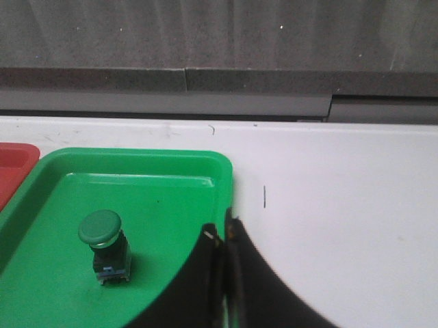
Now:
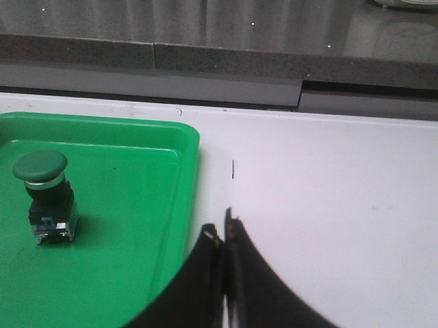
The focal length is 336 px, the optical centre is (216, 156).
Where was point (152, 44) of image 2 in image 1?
[184, 70]
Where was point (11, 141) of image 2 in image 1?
[67, 174]
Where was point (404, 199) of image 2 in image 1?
[432, 225]
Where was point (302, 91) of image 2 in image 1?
[332, 102]
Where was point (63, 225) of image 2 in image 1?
[121, 271]
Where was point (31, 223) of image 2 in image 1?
[95, 271]
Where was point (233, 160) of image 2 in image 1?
[264, 187]
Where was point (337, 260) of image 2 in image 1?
[362, 296]
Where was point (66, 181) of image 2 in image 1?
[121, 233]
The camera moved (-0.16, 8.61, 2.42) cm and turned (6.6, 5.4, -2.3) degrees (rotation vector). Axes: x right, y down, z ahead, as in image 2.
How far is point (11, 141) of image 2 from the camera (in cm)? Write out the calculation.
Same point in image 1: (67, 174)
Lens distortion: small
Without the rotation = (67, 174) rotated by (-6.6, -5.4, 2.3) degrees = (24, 208)
Parallax in y = 208 - 141 = 67 px
Pixels from centre = 208 - 156 = 52 px
Depth = (focal length · move down - pixels from centre · move ahead) / parallax = (336 · 8.61 - 52 · 2.42) / 67 = (2892.96 - 125.84) / 67 = 2767.12 / 67 = 41.3 cm
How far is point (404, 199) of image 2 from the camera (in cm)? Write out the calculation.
Same point in image 1: (432, 225)
Lens distortion: small
Without the rotation = (432, 225) rotated by (-6.6, -5.4, 2.3) degrees = (392, 270)
Parallax in y = 270 - 199 = 71 px
Pixels from centre = 270 - 156 = 114 px
Depth = (focal length · move down - pixels from centre · move ahead) / parallax = (336 · 8.61 - 114 · 2.42) / 71 = (2892.96 - 275.88) / 71 = 2617.08 / 71 = 36.9 cm
